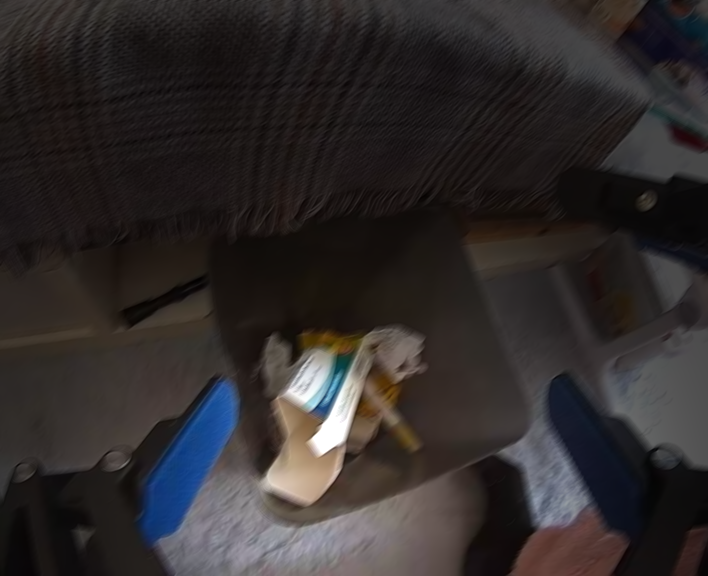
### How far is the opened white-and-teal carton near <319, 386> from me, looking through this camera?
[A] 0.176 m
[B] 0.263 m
[B]

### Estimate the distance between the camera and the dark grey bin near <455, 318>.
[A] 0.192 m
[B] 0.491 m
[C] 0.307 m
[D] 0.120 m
[C]

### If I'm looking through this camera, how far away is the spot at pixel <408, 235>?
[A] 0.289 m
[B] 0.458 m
[A]

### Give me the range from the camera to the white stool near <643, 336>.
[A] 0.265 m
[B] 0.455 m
[B]

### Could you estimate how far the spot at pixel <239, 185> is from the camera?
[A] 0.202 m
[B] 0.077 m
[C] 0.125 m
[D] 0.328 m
[A]

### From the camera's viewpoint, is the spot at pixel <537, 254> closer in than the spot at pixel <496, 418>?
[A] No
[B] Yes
[A]

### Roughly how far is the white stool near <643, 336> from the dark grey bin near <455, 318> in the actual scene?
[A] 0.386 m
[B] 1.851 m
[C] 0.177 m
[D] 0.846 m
[A]

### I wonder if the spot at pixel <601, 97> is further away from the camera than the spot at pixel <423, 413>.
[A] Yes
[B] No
[B]

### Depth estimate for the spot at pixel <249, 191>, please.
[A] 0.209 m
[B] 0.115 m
[A]

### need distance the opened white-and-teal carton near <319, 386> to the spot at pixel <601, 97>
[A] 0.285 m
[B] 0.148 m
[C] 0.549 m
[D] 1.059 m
[A]

